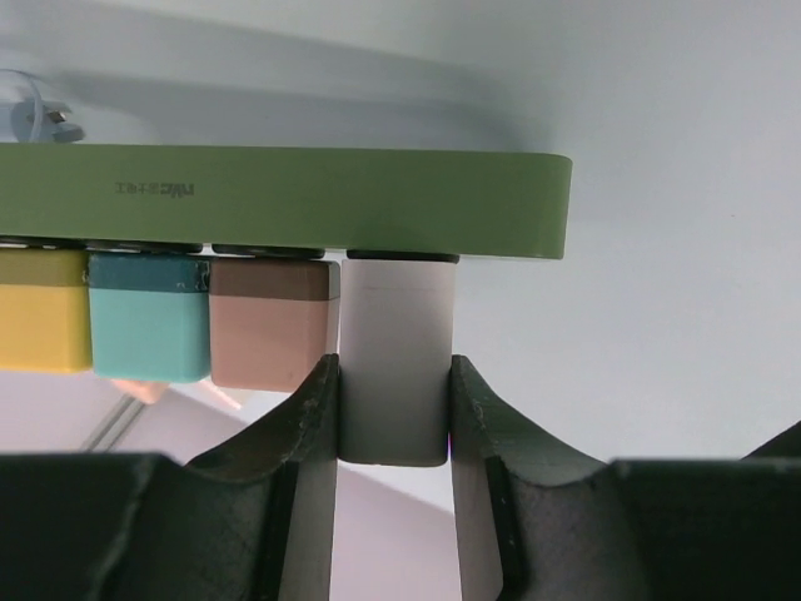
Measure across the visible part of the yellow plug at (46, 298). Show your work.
True size ≈ 4.2 cm
Edge pixels: (46, 252), (46, 372)
Size in the image = 372 - 252 = 120 px
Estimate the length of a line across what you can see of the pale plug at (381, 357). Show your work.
True size ≈ 2.9 cm
Edge pixels: (341, 355), (451, 361)
Size in the image = √((451 - 341)² + (361 - 355)²) = 110 px
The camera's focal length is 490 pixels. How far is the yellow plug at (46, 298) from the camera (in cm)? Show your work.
Distance from the camera = focal length × true size / size in the image = 490 × 4.2 / 120 = 17.1 cm
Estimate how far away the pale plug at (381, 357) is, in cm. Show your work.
Distance from the camera = focal length × true size / size in the image = 490 × 2.9 / 110 = 12.9 cm
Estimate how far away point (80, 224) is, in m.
0.143
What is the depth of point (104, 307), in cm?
16.5
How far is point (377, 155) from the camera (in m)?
0.130
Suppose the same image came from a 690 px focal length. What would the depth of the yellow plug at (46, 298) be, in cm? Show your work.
Distance from the camera = focal length × true size / size in the image = 690 × 4.2 / 120 = 24.1 cm
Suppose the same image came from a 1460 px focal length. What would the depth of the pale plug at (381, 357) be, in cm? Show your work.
Distance from the camera = focal length × true size / size in the image = 1460 × 2.9 / 110 = 38.5 cm
